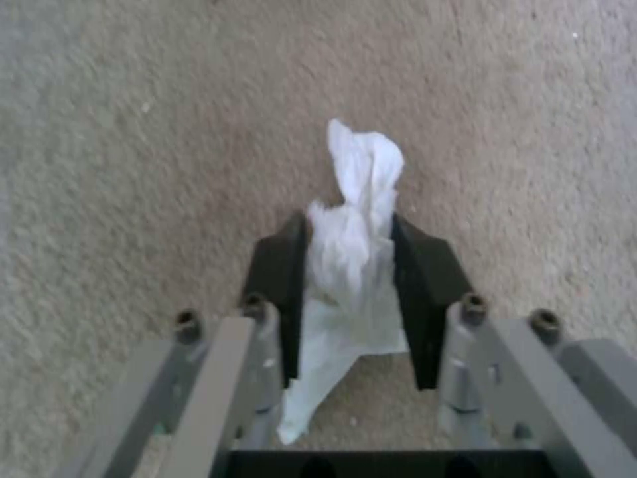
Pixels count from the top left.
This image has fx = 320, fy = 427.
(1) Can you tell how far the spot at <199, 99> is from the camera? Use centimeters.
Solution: roughly 13.2 cm
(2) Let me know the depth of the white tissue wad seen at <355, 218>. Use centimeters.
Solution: roughly 11.7 cm
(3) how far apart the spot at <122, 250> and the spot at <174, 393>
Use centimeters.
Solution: roughly 6.9 cm
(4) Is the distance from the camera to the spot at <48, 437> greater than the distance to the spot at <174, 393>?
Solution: yes
